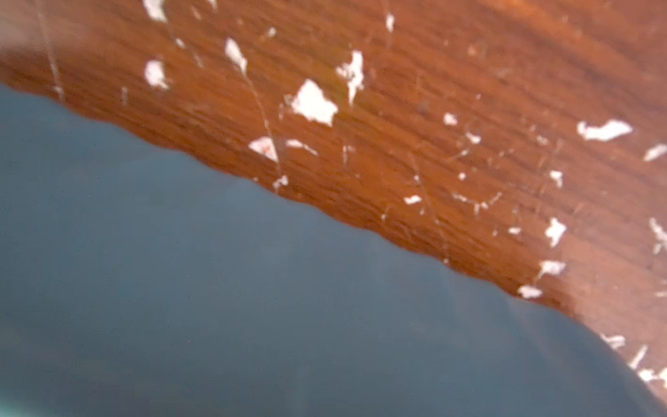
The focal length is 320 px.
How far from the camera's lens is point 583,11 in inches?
2.44

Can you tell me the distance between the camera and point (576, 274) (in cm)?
8.2

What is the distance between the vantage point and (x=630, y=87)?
0.07 m

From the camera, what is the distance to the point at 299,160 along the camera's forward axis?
0.259 feet

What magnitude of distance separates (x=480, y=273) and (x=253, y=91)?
0.235 feet

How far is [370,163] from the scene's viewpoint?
0.08m

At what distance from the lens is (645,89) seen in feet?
0.21

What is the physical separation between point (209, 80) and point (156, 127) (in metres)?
0.02

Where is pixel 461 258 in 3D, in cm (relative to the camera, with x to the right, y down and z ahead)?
(3.4, 1.2, 8.4)

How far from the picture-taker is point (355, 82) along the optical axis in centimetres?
7.1

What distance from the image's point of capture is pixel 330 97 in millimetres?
73

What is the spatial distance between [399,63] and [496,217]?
0.138ft

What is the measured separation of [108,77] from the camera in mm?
76

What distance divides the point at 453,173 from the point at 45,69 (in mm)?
99

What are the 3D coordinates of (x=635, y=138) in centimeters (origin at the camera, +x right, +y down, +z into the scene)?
(6.7, -1.5, 6.9)

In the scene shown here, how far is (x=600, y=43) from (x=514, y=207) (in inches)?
1.40

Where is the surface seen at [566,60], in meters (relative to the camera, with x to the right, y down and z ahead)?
(0.049, -0.029, 0.065)
